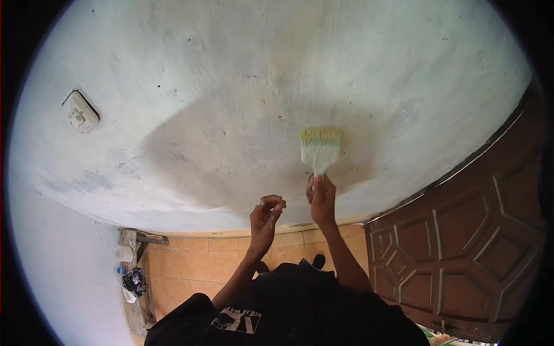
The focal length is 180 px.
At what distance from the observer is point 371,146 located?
350 mm

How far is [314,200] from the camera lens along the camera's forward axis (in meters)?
0.366

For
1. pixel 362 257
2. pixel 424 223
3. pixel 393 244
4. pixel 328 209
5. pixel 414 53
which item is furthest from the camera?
pixel 362 257

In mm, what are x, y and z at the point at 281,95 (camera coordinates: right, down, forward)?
(0, -109, 212)

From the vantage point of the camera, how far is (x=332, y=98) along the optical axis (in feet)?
0.726

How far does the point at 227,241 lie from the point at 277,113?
1.530 m

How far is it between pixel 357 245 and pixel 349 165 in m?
1.286

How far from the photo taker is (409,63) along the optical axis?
150 mm

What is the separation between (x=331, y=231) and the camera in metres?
0.385

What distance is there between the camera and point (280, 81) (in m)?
0.191

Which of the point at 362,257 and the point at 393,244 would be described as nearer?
the point at 393,244

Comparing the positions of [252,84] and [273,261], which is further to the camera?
[273,261]

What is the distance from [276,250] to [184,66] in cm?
151.9

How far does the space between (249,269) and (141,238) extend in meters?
1.380

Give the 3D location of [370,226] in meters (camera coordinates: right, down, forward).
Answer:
(0.767, 0.403, 1.350)

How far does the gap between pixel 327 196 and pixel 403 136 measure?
0.219 meters

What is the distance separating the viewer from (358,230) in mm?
1458

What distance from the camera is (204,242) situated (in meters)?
1.509

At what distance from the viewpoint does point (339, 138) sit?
29.4 cm

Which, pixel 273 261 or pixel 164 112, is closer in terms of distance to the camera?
pixel 164 112

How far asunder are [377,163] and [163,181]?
57.3 centimetres

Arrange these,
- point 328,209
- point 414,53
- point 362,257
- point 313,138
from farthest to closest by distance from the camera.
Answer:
point 362,257 → point 328,209 → point 313,138 → point 414,53

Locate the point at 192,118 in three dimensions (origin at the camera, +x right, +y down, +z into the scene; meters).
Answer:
(-0.128, -0.088, 0.224)
